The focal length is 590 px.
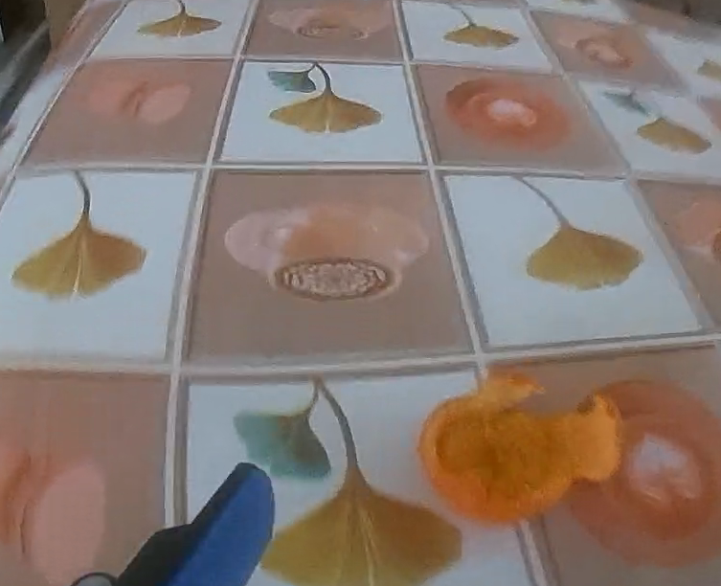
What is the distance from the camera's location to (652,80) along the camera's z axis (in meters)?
0.337

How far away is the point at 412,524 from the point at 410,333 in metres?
0.065

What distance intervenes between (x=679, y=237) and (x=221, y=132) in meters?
0.212

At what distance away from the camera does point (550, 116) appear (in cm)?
29.1

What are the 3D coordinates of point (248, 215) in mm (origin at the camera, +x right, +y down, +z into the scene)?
(-44, -29, 223)

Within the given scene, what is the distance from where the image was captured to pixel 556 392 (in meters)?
0.180

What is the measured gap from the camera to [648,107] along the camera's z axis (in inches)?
12.23

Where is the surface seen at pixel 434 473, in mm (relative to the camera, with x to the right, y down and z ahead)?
(17, 45, 143)

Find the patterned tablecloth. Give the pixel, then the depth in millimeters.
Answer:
(336,270), 209 millimeters

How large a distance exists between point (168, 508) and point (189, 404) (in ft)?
0.108

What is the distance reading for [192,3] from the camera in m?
0.356

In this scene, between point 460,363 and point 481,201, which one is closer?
point 460,363

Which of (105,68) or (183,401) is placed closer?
(183,401)

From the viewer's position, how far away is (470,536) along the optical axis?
149 millimetres

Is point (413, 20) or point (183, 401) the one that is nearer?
point (183, 401)

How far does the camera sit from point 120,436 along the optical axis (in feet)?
0.523

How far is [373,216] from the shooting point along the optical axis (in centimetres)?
22.9

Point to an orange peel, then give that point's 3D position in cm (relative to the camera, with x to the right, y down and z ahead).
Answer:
[513, 464], at (3.9, 4.5, 14.5)

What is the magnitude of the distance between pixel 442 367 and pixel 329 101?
159 mm
